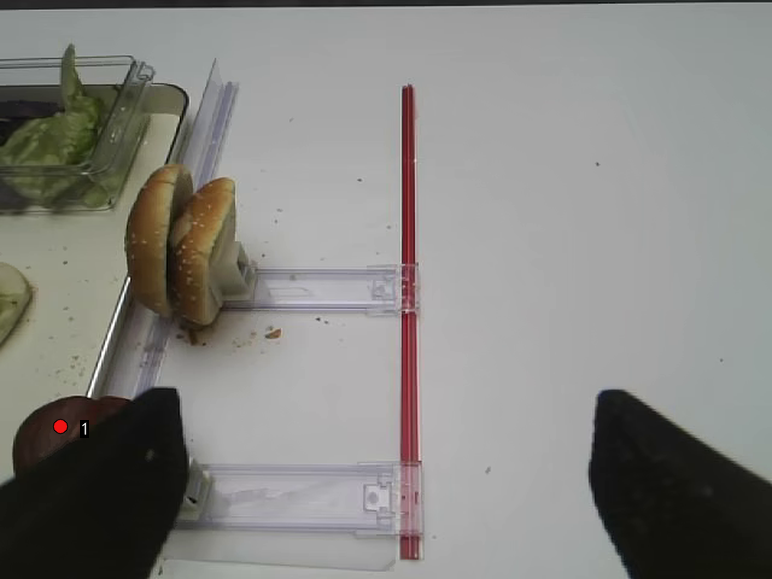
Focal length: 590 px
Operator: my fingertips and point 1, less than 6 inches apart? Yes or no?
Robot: no
